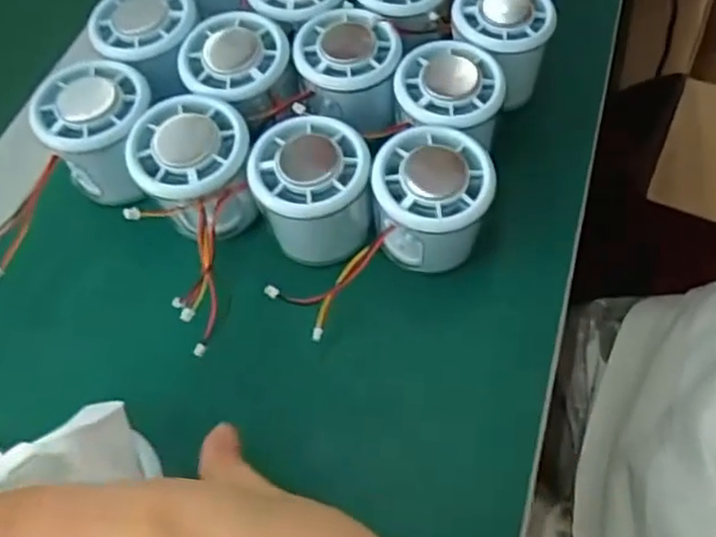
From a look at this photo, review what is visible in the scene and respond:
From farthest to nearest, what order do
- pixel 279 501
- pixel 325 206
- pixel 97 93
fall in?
1. pixel 97 93
2. pixel 325 206
3. pixel 279 501

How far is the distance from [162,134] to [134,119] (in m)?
0.027

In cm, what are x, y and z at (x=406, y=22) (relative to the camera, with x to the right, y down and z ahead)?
(2.8, -13.9, 37.3)

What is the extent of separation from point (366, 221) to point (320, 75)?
7.9 cm

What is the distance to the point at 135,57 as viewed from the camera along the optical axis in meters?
0.368

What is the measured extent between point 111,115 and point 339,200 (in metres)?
0.126

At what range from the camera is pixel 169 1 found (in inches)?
14.98

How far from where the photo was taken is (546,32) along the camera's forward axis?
14.05 inches

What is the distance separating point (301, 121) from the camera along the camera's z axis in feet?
1.110

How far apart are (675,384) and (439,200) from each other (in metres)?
0.215

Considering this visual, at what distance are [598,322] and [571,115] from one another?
188mm

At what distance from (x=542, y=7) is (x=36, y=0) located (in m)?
1.316

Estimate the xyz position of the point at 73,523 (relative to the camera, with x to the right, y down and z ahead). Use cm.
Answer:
(-8.1, 7.3, 21.9)

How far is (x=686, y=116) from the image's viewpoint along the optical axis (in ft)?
1.651

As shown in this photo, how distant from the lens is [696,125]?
0.500 meters

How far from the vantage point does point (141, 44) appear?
1.212ft

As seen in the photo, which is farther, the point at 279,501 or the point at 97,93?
the point at 97,93

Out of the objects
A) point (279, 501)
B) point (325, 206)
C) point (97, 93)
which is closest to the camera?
point (279, 501)

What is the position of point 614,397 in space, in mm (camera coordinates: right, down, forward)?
(162, 80, 427)

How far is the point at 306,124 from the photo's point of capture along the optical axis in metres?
0.338

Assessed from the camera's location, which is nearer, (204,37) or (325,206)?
(325,206)

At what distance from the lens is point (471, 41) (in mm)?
356
